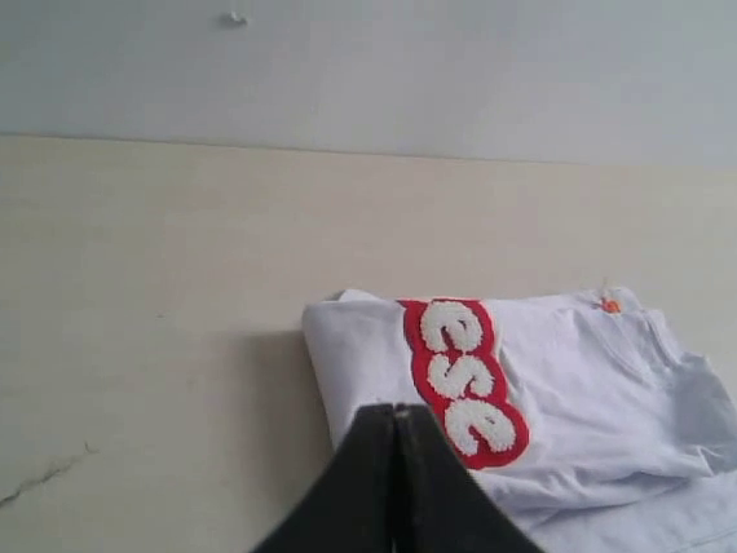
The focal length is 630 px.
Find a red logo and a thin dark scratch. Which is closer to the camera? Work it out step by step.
Red logo: pixel (449, 332), depth ≈ 44.0 cm
Thin dark scratch: pixel (58, 468), depth ≈ 35.1 cm
Depths: 35.1 < 44.0
Answer: thin dark scratch
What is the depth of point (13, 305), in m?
0.424
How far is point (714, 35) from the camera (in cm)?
70.3
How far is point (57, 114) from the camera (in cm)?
55.7
